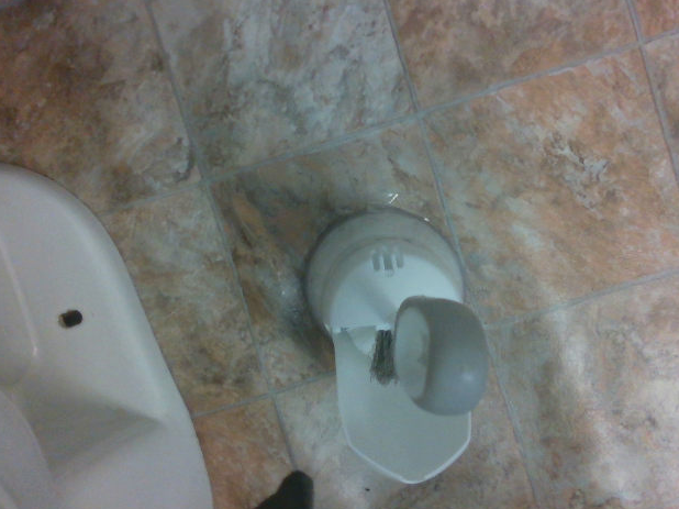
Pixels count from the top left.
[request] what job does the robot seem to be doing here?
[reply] It seems to be handling a toilet brush, either taking it out of its holder or putting it back.
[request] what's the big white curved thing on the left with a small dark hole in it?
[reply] It looks like the base of a toilet.
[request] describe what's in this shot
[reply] A brush with a rounded grey handle top sits in an open white holder on a brown and grey tiled floor, with part of a white toilet base at the left.
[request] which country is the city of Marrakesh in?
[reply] Morocco
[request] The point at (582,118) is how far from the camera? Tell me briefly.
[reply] About 58.3 cm.
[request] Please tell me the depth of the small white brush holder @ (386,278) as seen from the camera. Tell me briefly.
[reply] Roughly 41.4 cm.
